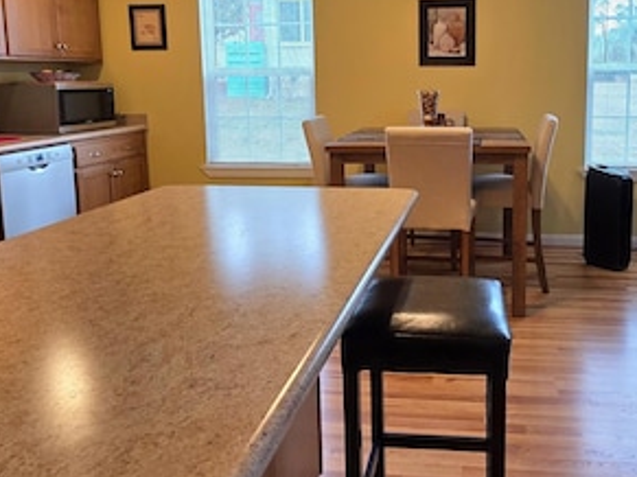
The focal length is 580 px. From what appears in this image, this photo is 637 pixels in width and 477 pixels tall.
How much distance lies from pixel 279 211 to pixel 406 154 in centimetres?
139

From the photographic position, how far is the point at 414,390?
242 centimetres

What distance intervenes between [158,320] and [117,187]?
3.67 metres

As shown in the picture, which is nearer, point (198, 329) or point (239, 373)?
point (239, 373)

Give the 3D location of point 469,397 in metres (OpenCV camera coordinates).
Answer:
(0.61, 0.60, 2.34)

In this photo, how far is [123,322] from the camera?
95 cm

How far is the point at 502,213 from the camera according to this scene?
4052mm

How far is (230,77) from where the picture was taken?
4411mm

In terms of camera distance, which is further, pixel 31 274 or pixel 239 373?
pixel 31 274

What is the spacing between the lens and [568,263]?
12.2 ft

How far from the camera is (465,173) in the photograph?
110 inches

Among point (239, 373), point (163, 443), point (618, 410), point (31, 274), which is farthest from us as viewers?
point (618, 410)

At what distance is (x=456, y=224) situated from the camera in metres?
2.91

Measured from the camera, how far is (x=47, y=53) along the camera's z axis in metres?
3.99

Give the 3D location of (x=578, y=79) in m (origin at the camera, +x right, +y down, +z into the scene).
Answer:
(1.82, -1.10, 3.72)

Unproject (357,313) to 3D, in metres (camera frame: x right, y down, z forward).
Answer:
(0.11, 0.17, 1.44)

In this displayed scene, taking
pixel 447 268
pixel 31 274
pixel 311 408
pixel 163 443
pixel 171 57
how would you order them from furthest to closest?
pixel 171 57, pixel 447 268, pixel 311 408, pixel 31 274, pixel 163 443

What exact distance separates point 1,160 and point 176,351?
9.76 feet

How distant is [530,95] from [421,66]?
805 millimetres

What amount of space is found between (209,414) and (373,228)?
0.76 m

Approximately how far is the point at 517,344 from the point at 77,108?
3220 mm

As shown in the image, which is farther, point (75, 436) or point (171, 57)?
point (171, 57)

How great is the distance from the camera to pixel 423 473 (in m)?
1.94
